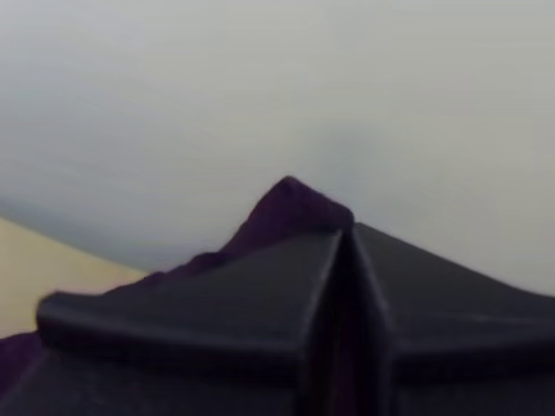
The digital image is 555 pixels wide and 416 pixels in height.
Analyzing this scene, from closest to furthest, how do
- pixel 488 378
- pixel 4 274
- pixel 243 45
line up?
pixel 488 378, pixel 243 45, pixel 4 274

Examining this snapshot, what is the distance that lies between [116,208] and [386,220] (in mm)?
357

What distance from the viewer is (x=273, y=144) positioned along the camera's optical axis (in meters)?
0.49

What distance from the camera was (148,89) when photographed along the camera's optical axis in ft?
1.56

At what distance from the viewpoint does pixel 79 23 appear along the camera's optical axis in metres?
0.45

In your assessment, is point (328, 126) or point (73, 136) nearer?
point (328, 126)

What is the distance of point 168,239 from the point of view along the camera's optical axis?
594 millimetres

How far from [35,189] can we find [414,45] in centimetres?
56.0

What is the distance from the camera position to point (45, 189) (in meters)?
0.59

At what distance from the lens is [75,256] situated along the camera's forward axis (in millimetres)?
586

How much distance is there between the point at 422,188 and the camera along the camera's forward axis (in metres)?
0.49

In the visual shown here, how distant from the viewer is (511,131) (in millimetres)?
432

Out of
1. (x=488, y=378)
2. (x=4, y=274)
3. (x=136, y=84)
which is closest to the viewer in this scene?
(x=488, y=378)

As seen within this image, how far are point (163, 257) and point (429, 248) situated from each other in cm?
36.0

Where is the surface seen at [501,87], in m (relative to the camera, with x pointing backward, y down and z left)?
(-0.407, -0.121, -0.234)

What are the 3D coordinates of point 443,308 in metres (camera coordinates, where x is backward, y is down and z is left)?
(-0.049, 0.012, -0.019)

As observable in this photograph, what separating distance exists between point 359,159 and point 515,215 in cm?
21.3

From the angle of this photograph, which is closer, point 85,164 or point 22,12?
point 22,12

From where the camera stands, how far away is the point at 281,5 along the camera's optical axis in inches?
15.75

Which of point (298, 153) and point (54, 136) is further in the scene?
point (54, 136)

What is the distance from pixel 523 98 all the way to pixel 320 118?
8.79 inches

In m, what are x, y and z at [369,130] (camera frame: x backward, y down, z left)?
(-0.460, -0.083, -0.098)

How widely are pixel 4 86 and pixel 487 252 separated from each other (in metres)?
0.69
